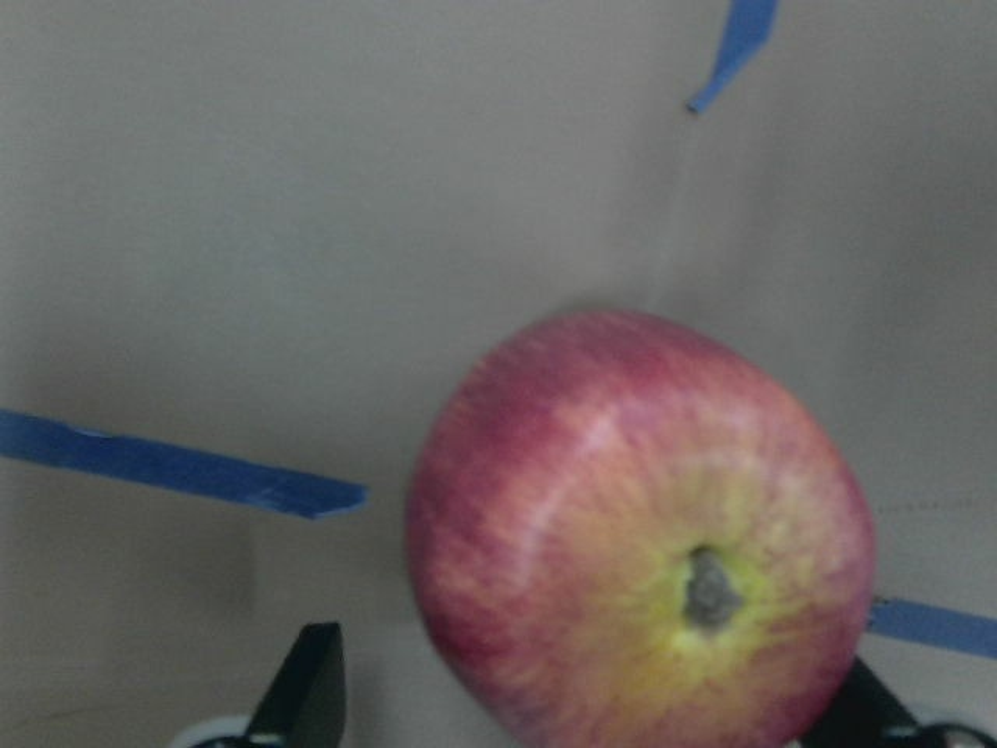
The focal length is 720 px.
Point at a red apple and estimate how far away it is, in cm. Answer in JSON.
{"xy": [639, 530], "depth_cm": 11.6}
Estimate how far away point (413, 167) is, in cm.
14.9
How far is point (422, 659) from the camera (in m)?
0.17
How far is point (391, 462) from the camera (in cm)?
15.9
